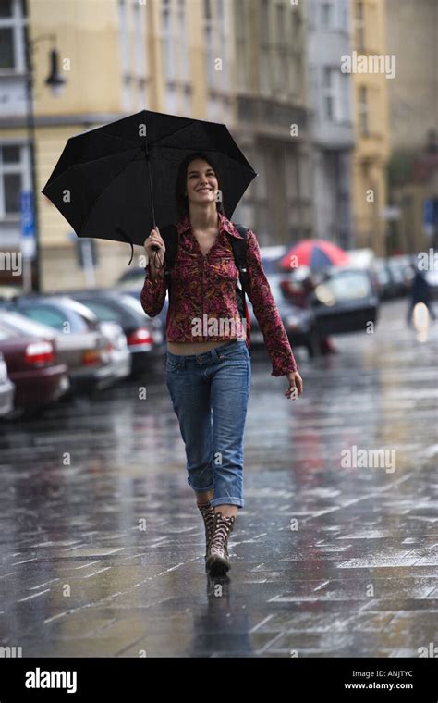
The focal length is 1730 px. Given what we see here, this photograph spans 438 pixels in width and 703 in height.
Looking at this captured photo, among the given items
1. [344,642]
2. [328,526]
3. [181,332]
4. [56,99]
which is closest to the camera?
[344,642]

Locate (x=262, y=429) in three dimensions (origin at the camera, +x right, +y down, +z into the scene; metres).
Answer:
(0.45, 0.81, 17.91)

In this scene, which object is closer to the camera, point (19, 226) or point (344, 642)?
point (344, 642)

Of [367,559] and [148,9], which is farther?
[148,9]

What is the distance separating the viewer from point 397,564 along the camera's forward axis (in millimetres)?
8172

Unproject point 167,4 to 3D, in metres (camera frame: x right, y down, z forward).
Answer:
(-1.52, -10.30, 51.44)

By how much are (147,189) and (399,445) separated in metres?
7.43

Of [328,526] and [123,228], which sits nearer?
[123,228]

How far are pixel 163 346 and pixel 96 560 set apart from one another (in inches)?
811

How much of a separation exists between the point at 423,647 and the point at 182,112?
4784 centimetres

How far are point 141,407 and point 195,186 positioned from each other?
49.1ft

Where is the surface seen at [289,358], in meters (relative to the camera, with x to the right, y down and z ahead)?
(0.33, 0.03, 8.06)

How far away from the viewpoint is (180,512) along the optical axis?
1113 centimetres

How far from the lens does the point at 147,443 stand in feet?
56.5

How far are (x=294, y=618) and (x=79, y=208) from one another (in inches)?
99.1

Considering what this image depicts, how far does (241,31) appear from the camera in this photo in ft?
193

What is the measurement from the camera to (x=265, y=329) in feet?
26.5

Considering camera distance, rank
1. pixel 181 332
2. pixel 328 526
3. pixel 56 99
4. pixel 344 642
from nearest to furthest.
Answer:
pixel 344 642 → pixel 181 332 → pixel 328 526 → pixel 56 99

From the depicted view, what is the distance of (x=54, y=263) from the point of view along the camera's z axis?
157 ft

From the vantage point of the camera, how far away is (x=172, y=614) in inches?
278

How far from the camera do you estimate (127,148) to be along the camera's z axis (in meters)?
8.29

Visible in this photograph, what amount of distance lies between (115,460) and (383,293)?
5746cm

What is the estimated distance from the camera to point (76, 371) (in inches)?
922
